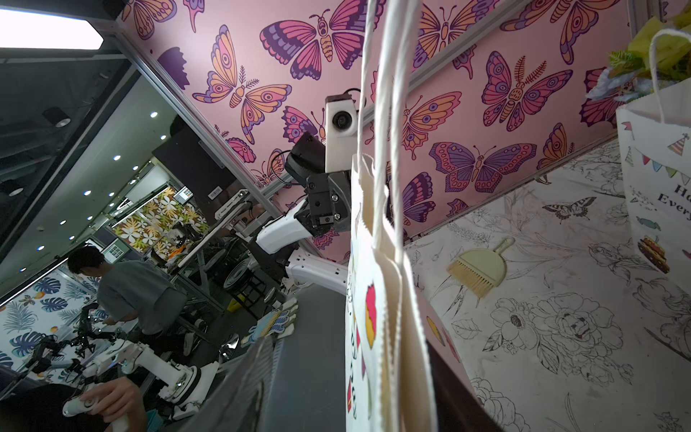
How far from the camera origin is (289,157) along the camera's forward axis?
359 mm

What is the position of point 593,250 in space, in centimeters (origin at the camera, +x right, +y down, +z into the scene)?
(48.3, 6.9, 46.1)

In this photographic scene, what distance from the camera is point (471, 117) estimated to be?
0.675m

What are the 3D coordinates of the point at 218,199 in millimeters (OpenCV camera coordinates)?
(-446, -41, 897)

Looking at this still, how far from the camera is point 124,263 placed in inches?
85.55

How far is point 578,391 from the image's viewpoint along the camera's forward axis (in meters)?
0.350

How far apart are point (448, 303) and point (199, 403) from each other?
86.9cm

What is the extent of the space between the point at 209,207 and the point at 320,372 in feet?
2.080

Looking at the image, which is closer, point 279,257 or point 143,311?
point 279,257

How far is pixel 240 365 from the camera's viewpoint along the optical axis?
0.078 metres

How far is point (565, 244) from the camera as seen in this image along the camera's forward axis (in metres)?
0.499

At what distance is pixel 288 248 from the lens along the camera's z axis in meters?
0.583

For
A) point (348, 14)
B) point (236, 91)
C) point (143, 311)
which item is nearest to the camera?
point (348, 14)

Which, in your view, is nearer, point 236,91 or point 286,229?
point 286,229

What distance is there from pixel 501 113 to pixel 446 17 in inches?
10.86

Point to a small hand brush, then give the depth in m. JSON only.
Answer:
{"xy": [482, 269], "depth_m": 0.574}

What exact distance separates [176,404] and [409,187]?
1.041 metres

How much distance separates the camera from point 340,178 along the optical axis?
0.275 m
